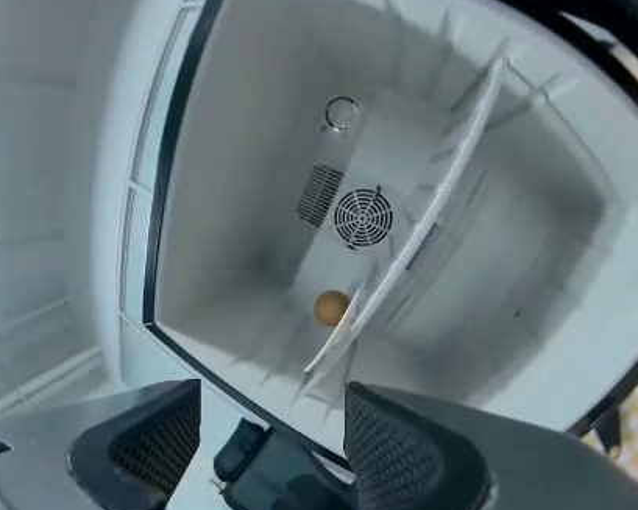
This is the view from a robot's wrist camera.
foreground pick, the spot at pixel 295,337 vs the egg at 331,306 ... egg at 331,306
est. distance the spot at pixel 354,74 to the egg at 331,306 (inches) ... 11.6
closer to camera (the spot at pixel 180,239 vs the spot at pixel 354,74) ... spot at pixel 180,239
